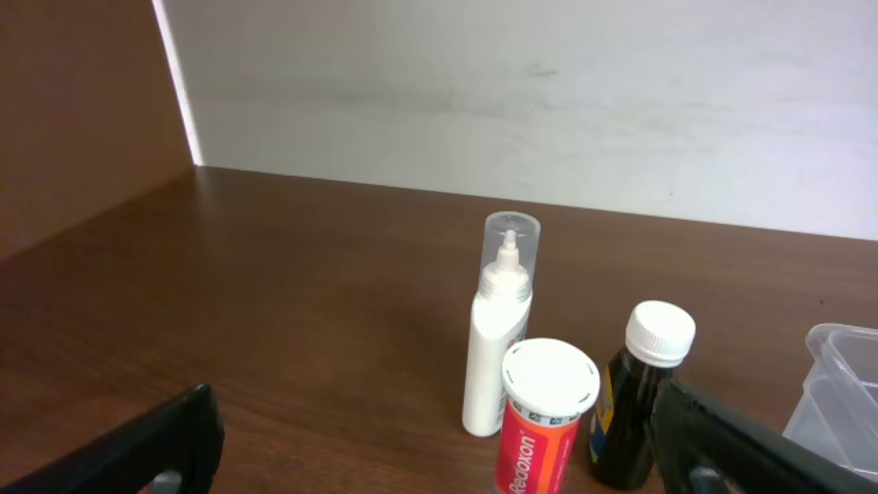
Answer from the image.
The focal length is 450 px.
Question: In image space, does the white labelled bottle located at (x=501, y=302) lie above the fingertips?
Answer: yes

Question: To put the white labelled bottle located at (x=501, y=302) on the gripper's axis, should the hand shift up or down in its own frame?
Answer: down

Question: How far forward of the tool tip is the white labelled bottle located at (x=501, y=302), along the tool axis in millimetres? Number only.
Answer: 133

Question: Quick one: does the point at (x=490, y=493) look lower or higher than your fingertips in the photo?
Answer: lower

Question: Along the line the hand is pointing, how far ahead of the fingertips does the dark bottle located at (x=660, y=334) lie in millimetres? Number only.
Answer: 103

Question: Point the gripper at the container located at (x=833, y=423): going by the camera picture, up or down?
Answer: down

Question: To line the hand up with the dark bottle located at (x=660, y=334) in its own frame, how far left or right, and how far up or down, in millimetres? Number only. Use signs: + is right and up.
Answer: 107, -59

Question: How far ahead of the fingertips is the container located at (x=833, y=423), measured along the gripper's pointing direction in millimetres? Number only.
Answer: 90

